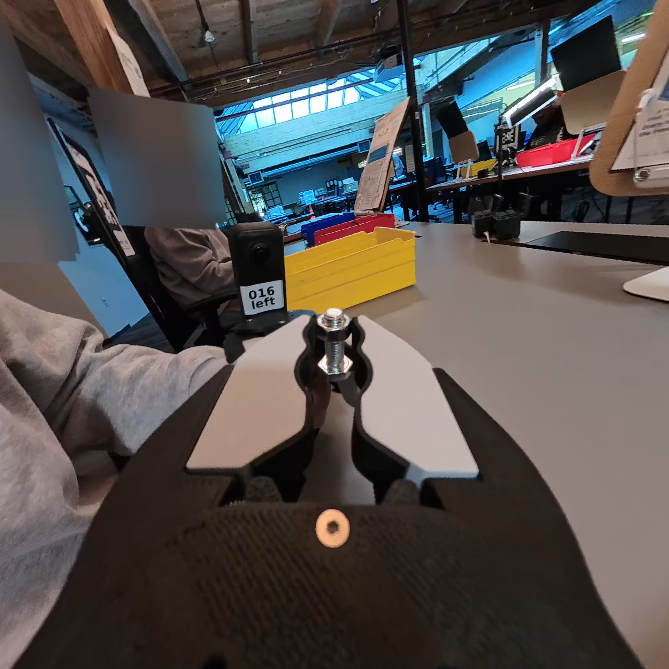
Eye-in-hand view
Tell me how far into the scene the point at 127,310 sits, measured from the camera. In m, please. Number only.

4.16

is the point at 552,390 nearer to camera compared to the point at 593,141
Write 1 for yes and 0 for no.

1

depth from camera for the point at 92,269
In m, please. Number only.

3.74

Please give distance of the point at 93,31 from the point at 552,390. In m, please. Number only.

2.28

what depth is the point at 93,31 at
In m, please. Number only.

1.34

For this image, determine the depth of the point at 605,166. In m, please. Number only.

0.33

